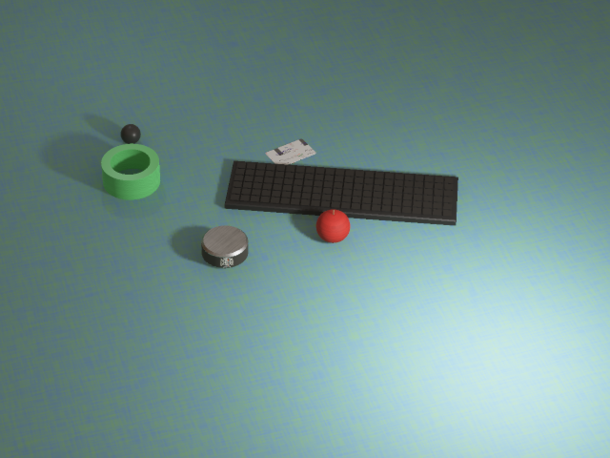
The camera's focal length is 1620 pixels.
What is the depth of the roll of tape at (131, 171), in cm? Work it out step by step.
True size ≈ 10.9 cm
Edge pixels: (102, 174), (160, 169)
Size in pixels = sqrt((160 - 102)^2 + (174 - 169)^2) = 58 px
Depth = focal length * true size / size in pixels = 1620 * 10.9 / 58 = 304.4 cm
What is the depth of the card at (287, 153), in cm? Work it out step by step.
True size ≈ 8.2 cm
Edge pixels: (272, 160), (309, 145)
Size in pixels = sqrt((309 - 272)^2 + (160 - 145)^2) = 40 px
Depth = focal length * true size / size in pixels = 1620 * 8.2 / 40 = 332.1 cm
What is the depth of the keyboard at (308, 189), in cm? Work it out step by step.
True size ≈ 43.1 cm
Edge pixels: (229, 184), (456, 201)
Size in pixels = sqrt((456 - 229)^2 + (201 - 184)^2) = 228 px
Depth = focal length * true size / size in pixels = 1620 * 43.1 / 228 = 306.2 cm
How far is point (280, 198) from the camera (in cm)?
305.6
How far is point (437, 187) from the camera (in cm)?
308.2
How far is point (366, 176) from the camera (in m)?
3.102
